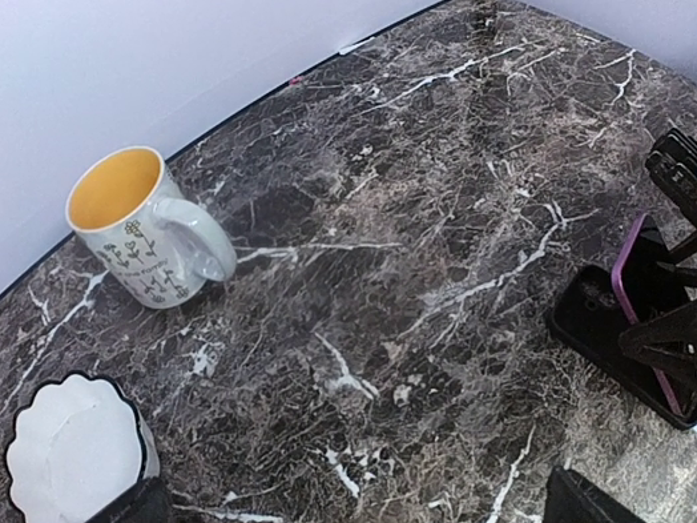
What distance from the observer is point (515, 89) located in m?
0.500

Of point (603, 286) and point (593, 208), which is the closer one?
point (603, 286)

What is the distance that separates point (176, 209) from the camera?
29.9 centimetres

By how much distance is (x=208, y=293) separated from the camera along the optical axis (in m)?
0.386

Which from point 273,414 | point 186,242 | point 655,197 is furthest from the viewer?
point 655,197

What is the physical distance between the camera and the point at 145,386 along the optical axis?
0.341 meters

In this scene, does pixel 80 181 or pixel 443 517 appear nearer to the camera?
pixel 443 517

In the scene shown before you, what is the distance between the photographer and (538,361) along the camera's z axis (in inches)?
12.41

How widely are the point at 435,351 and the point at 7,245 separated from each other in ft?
1.524

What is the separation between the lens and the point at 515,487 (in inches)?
10.48

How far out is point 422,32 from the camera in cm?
59.8

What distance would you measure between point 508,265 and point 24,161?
1.596ft

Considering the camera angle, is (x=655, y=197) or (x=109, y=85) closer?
(x=655, y=197)

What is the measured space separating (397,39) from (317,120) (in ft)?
0.681

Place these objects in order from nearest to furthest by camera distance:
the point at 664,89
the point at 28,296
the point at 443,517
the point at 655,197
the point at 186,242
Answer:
the point at 443,517 < the point at 186,242 < the point at 655,197 < the point at 28,296 < the point at 664,89

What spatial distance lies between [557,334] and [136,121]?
0.476m

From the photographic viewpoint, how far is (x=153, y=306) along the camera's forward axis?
373mm

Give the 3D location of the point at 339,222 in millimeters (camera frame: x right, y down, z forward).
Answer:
(-8, -35, 413)

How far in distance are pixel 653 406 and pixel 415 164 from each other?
309 millimetres

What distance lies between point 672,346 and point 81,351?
466 millimetres

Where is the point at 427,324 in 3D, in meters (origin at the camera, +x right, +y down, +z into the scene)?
(0.061, 0.048, 0.345)

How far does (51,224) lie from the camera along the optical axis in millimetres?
445

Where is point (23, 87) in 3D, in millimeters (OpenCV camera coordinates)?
(-320, -173, 348)
